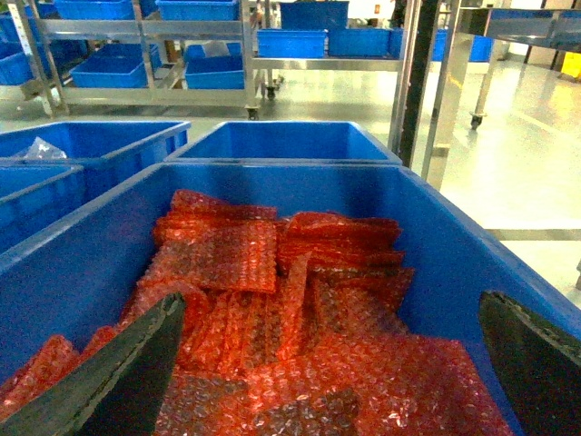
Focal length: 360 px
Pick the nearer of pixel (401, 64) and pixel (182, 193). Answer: Pixel (182, 193)
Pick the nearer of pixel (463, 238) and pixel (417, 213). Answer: Pixel (463, 238)
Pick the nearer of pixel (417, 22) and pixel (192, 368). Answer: Pixel (192, 368)
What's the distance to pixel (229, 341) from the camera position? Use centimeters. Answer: About 28.7 centimeters
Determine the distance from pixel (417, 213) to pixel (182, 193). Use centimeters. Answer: About 29.2 centimeters
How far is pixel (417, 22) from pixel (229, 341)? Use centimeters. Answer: About 67.3 centimeters
